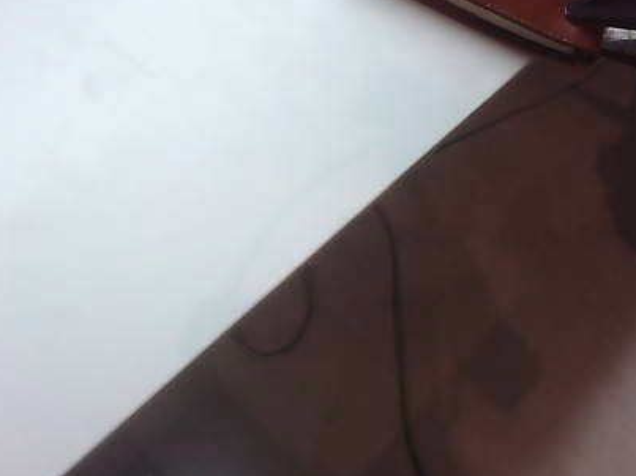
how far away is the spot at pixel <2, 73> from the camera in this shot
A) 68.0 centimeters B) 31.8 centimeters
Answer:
B) 31.8 centimeters
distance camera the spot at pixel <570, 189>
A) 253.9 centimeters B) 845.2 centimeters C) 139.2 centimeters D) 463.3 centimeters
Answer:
C) 139.2 centimeters
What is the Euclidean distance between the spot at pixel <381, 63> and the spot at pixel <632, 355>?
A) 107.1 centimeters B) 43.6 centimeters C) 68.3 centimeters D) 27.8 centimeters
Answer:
A) 107.1 centimeters
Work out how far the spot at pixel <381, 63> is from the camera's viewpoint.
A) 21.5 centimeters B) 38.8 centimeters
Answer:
B) 38.8 centimeters
